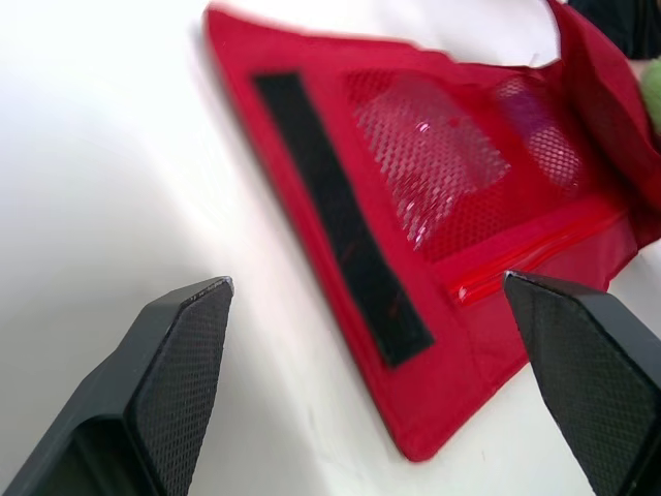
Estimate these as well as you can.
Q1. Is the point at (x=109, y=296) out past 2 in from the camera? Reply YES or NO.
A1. YES

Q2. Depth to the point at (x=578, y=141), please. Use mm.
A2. 238 mm

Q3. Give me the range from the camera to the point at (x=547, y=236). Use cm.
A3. 18.8 cm

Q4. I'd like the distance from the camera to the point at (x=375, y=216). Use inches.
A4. 5.7 in

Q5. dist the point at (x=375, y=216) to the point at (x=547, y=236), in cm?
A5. 9.7 cm

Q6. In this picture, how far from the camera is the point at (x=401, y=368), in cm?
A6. 12.7 cm

